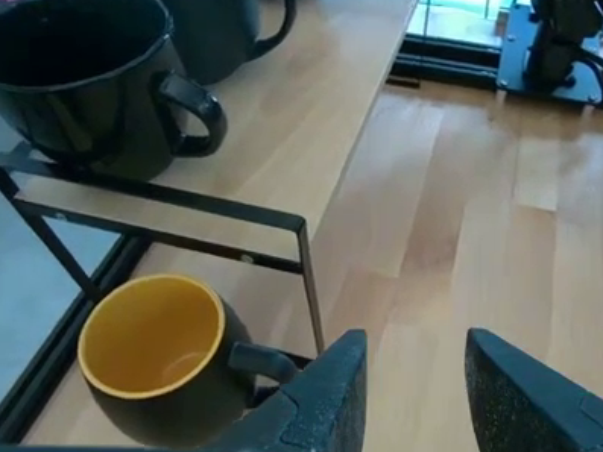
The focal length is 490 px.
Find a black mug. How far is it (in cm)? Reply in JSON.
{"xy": [69, 59], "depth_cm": 29.6}
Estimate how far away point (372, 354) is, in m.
0.409
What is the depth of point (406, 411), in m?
0.380
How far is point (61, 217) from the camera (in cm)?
31.2
